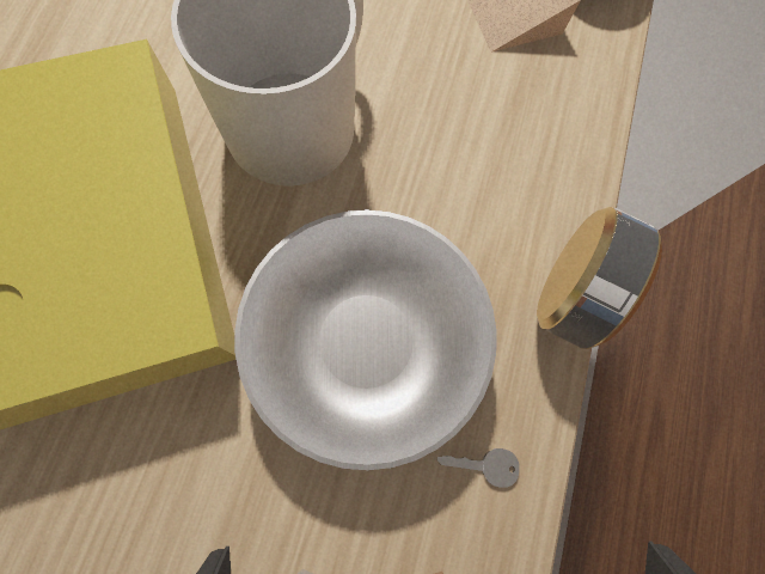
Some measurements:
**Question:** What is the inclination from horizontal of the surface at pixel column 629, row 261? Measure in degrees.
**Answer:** 4

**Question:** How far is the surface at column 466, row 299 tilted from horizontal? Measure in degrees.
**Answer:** 57

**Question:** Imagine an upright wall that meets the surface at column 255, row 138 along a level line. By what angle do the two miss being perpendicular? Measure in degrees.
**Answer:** 89

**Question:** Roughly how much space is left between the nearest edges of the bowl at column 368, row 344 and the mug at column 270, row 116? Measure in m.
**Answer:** 0.045

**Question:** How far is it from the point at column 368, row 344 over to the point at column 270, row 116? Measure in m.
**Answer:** 0.153

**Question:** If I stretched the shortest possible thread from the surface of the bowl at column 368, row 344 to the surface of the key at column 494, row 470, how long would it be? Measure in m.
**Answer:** 0.027

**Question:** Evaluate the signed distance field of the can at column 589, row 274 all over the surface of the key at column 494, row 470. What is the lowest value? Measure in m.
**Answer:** 0.079

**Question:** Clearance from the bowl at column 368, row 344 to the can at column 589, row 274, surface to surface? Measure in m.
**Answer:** 0.031

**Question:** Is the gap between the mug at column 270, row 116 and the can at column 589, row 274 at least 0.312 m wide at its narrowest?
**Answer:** Nope

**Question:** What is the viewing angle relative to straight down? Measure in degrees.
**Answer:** 15

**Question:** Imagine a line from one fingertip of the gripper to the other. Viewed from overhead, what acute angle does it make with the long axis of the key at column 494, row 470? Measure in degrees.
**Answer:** 1

